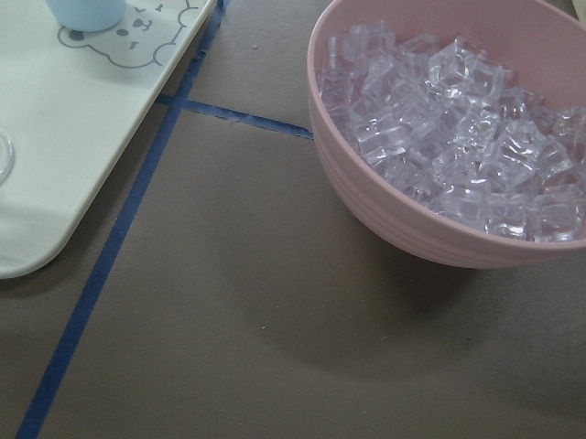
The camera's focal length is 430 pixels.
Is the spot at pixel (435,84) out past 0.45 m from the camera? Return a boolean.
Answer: False
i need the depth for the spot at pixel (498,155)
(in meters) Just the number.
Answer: 0.252
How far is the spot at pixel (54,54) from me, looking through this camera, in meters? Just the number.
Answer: 0.328
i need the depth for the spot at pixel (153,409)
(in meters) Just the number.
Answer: 0.220
